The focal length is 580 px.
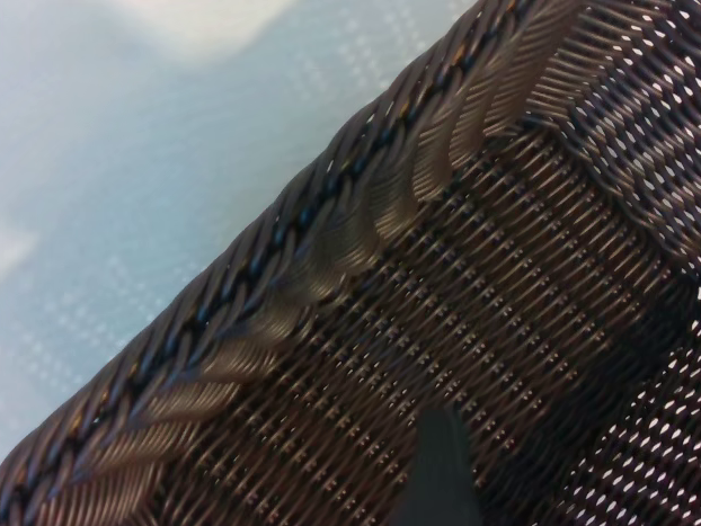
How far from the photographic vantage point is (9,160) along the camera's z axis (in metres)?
0.227

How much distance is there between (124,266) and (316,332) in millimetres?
82

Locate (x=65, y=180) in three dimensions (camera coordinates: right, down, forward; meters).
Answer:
(-0.112, -0.032, 0.231)

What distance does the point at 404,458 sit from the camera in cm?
26.0

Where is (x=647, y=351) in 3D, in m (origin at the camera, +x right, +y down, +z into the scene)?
(0.141, 0.042, 0.278)

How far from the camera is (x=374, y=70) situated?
251mm

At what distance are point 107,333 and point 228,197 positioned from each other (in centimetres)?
7.3

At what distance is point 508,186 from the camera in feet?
0.857

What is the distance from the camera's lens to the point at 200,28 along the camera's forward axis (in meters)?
0.236

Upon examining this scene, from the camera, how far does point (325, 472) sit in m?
0.254

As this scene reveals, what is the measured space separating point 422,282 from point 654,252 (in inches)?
4.54

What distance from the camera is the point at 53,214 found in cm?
23.1

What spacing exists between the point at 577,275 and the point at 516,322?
37 mm

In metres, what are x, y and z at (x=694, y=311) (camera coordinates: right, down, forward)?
(0.166, 0.023, 0.281)

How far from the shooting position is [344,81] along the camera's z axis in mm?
249

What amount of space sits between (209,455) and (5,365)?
8.7 cm

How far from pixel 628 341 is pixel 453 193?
111mm

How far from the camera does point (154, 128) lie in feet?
0.774
